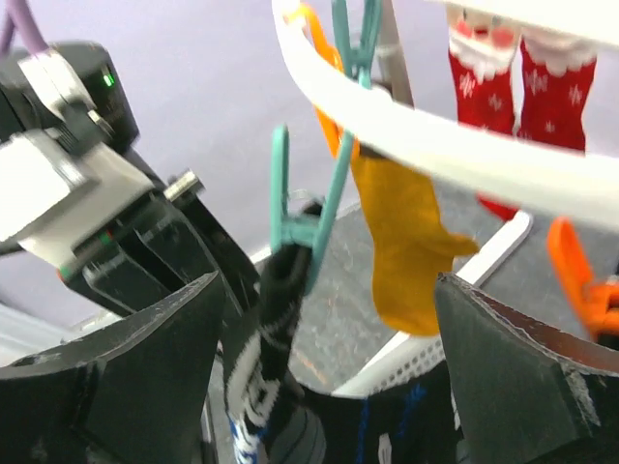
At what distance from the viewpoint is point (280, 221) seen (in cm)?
14.3

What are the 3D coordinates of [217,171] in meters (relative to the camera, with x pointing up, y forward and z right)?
(0.106, 0.744, -0.161)

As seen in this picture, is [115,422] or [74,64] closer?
[115,422]

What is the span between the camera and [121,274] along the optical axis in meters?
0.200

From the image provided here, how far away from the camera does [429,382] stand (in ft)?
1.377

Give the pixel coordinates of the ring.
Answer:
[505,164]

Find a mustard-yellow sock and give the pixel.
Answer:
(402, 233)

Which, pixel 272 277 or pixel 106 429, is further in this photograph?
pixel 272 277

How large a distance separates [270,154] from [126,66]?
0.852ft

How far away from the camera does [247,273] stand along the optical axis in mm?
267

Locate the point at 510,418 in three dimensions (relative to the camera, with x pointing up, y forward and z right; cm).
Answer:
(-3.8, 8.3, 4.1)

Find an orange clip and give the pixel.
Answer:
(612, 284)

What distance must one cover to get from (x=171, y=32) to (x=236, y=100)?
0.132 metres

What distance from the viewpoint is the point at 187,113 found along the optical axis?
0.671 metres

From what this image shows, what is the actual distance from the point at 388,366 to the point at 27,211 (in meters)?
0.360

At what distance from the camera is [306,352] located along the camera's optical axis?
605 mm

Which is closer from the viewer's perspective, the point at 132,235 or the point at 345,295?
the point at 132,235

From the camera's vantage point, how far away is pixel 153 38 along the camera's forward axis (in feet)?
1.961

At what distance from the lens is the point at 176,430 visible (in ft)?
0.341

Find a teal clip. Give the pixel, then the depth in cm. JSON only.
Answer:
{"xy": [307, 225], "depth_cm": 14.3}

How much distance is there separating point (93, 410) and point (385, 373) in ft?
1.302
